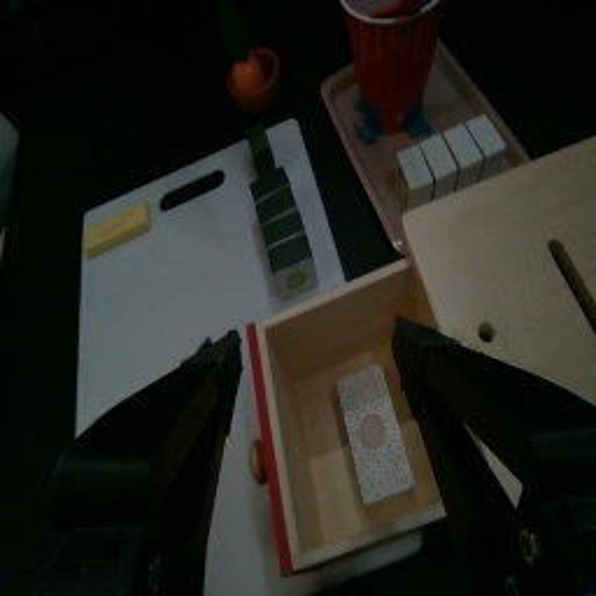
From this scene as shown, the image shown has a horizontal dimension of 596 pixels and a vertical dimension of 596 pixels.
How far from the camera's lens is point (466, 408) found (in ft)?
0.31

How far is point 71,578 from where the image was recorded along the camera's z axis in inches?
2.55

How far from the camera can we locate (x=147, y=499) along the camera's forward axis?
0.229 ft

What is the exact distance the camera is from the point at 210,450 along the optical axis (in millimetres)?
114

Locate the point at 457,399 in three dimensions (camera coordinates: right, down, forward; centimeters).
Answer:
(4.2, 2.1, 9.8)

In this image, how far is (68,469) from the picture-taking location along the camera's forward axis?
7.1 cm

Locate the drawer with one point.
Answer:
[317, 448]

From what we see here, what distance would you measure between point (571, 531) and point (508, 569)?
0.064 ft

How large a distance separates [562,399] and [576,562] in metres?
0.03

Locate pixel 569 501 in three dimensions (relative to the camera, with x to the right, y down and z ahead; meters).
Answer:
(0.053, 0.030, 0.071)

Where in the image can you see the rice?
(380, 436)

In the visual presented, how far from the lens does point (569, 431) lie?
73 millimetres

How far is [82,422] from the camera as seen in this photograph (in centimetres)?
35.5

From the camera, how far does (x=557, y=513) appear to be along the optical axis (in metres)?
0.07

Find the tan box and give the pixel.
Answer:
(501,233)

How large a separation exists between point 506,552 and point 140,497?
80mm
